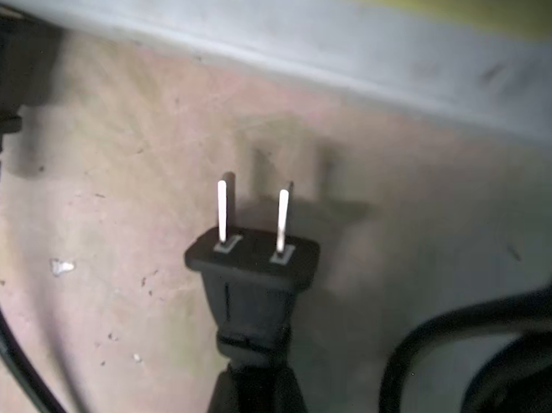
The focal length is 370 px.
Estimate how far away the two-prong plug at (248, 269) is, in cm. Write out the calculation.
True size: about 2.6 cm
Endpoints: (188, 249), (304, 288)
Size in the image = sqrt((304 - 188)^2 + (288 - 249)^2) = 122 px
Distance from the camera = focal length * true size / size in the image = 370 * 2.6 / 122 = 7.9 cm
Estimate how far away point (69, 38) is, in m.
0.091
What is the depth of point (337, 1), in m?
0.061
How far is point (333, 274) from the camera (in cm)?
9.2
